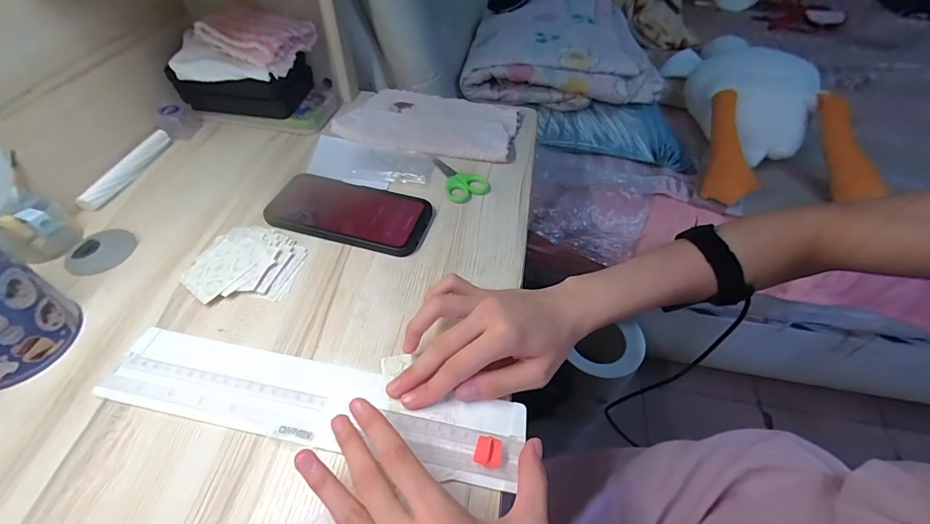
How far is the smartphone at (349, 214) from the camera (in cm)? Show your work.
Edges: (276, 195), (427, 232)
Real size across the view ≈ 16.4 cm
Size in the image = √((427 − 276)² + (232 − 195)²) = 155 px
Focal length ≈ 410 px
Depth = focal length × real size / size in the image = 410 × 16.4 / 155 = 43.4 cm
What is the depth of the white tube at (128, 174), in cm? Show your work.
Edges: (82, 208), (168, 134)
Real size across the view ≈ 13.2 cm
Size in the image = √((168 − 82)² + (208 − 134)²) = 113 px
Depth = focal length × real size / size in the image = 410 × 13.2 / 113 = 47.9 cm
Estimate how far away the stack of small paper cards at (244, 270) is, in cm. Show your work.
Edges: (185, 272), (303, 264)
Real size across the view ≈ 11.2 cm
Size in the image = √((303 − 185)² + (272 − 264)²) = 118 px
Depth = focal length × real size / size in the image = 410 × 11.2 / 118 = 38.9 cm
